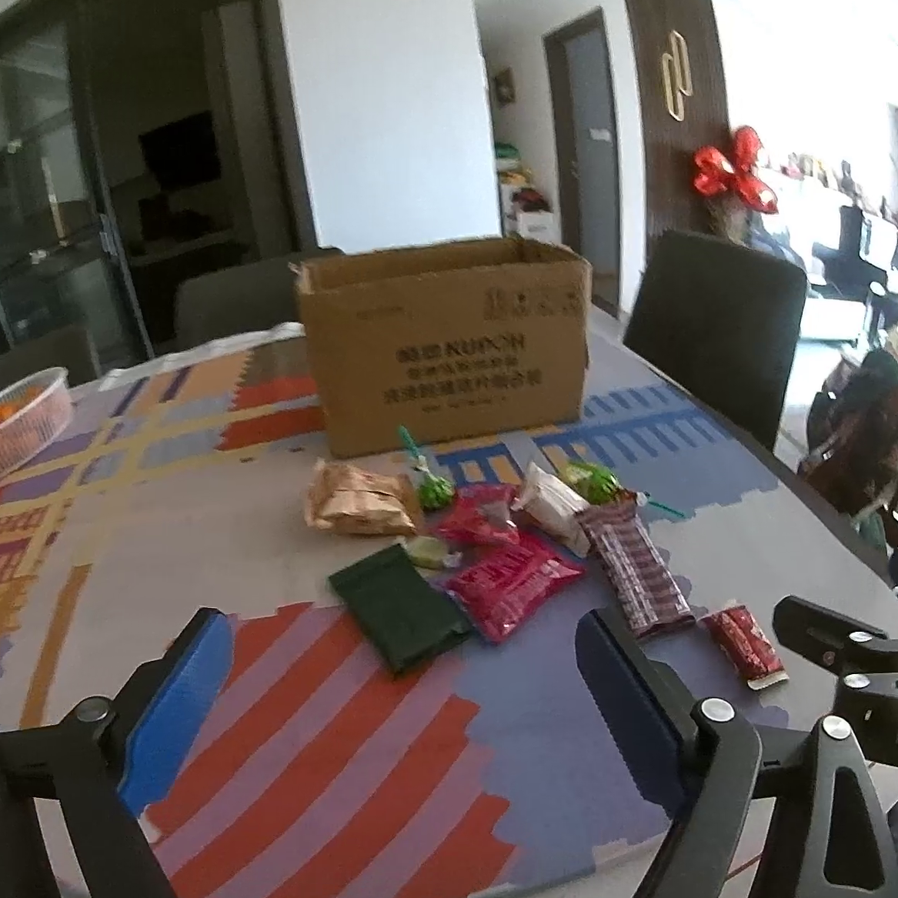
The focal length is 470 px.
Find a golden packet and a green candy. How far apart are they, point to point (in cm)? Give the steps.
Golden packet: at (359, 499), depth: about 31.2 cm
Green candy: at (436, 491), depth: about 33.0 cm
Difference in the image plane: about 5.2 cm
Depth difference = 33.0 - 31.2 = 1.8 cm
Distance = sqrt(difference in the image plane^2 + depth difference^2) = sqrt(5.2^2 + 1.8^2) = 5.5 cm
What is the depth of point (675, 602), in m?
0.236
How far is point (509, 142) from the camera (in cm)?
340.9
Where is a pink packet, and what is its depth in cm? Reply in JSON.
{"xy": [517, 581], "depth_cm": 26.0}
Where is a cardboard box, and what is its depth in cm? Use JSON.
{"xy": [448, 346], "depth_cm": 35.3}
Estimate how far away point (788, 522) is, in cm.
27.4
